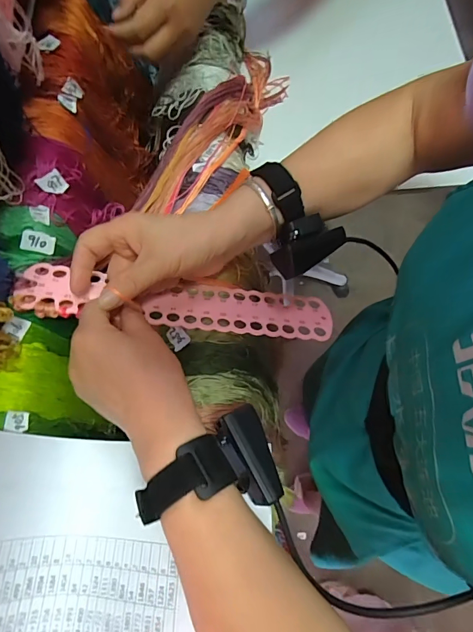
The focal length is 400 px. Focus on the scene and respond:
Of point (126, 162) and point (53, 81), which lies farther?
point (126, 162)

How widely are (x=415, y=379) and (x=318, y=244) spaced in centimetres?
14.6

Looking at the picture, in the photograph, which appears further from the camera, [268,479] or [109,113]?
[109,113]

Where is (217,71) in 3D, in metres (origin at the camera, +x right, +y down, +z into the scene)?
(-0.024, -0.317, 0.515)

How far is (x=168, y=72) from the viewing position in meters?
0.626

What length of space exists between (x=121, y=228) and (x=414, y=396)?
263 millimetres

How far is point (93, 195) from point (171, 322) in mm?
217

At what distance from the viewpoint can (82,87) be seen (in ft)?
1.590

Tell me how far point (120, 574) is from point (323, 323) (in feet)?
0.923

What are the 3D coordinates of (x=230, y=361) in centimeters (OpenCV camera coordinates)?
(-0.5, 4.3, 38.4)

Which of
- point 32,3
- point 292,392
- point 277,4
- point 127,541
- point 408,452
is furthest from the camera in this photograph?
point 292,392

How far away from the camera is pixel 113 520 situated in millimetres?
351

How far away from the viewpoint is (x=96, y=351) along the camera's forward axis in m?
0.283

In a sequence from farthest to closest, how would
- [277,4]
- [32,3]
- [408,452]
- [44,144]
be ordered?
[277,4] > [32,3] > [44,144] > [408,452]

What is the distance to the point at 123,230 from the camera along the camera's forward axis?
1.102 ft

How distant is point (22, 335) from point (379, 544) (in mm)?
399

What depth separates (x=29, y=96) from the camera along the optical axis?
0.442 meters

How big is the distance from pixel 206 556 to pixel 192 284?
0.247 m

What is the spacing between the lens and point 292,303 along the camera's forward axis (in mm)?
413

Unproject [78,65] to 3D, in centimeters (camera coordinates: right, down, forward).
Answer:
(-19.2, -30.4, 48.3)

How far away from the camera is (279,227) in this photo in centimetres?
36.7

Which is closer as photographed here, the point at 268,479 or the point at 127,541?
the point at 268,479

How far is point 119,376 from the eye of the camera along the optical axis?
0.278 metres
